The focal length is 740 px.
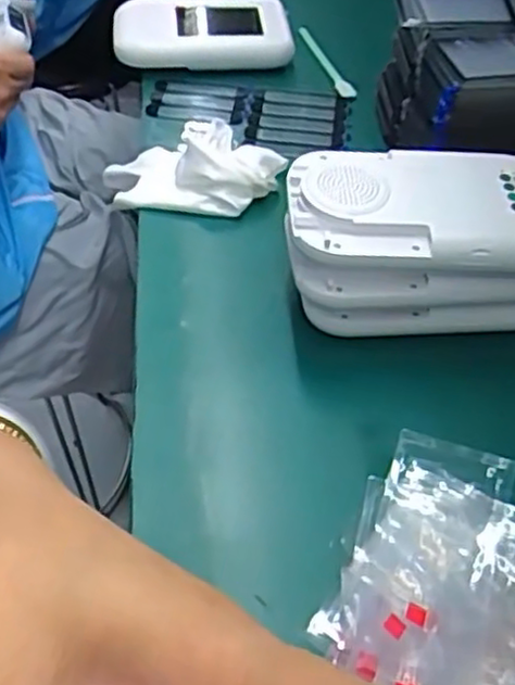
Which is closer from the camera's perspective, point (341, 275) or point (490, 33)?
point (341, 275)

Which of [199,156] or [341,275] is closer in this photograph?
[341,275]

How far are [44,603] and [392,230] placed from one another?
0.32 meters

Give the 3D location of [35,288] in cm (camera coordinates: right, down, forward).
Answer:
(-23.5, -5.7, 78.4)

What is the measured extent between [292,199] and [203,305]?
0.09 meters

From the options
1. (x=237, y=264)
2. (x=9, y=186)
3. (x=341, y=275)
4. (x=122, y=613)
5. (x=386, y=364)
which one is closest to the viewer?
(x=122, y=613)

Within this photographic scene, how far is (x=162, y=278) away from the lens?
491 mm

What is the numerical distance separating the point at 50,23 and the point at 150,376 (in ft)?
2.61

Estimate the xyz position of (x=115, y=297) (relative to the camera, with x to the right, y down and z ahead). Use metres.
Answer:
(-0.160, -0.050, 0.833)

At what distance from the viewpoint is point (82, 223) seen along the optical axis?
31.65 inches

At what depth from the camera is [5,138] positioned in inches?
30.81

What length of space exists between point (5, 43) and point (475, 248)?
18.12 inches

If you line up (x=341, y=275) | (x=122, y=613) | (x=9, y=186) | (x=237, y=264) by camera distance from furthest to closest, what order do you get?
(x=9, y=186)
(x=237, y=264)
(x=341, y=275)
(x=122, y=613)

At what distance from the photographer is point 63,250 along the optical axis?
0.78 m

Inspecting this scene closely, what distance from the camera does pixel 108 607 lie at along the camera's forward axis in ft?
0.45

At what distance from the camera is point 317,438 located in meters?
0.44

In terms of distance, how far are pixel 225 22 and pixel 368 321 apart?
1.239 ft

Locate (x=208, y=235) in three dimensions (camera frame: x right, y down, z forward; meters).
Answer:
(-0.036, -0.077, 0.534)

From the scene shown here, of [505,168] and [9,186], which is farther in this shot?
[9,186]

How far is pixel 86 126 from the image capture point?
82.8cm

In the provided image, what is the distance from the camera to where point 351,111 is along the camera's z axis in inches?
24.76

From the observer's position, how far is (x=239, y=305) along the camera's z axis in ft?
1.58
